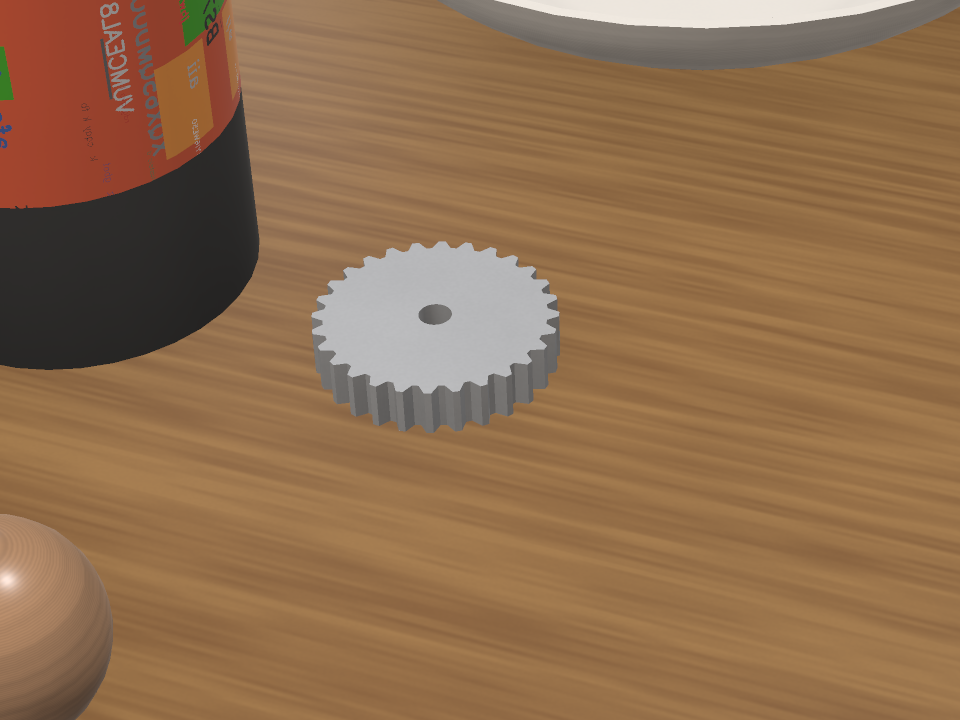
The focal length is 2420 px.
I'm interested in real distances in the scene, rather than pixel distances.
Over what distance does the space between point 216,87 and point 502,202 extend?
80 millimetres

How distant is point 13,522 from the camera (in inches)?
15.69

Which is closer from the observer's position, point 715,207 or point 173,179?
point 173,179

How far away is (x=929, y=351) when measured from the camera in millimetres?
483

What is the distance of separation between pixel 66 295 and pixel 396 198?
0.086m

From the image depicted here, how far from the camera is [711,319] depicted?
1.620 feet

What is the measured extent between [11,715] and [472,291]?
0.468 ft

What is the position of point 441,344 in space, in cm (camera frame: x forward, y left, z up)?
(47.5, 0.8, 0.3)

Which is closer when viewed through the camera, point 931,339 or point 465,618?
point 465,618

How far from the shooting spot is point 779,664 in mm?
418

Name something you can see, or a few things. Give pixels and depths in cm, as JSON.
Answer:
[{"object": "gear", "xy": [436, 336], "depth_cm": 47.7}]

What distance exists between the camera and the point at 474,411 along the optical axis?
1.542 feet

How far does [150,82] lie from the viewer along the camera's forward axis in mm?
458

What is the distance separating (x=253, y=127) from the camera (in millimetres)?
556

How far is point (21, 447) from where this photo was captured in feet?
1.546

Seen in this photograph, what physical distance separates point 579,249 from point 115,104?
4.33 inches

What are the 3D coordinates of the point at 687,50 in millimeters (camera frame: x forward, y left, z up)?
(521, -45, 67)

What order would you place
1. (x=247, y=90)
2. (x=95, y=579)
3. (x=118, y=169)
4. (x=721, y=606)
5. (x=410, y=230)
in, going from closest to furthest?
1. (x=95, y=579)
2. (x=721, y=606)
3. (x=118, y=169)
4. (x=410, y=230)
5. (x=247, y=90)
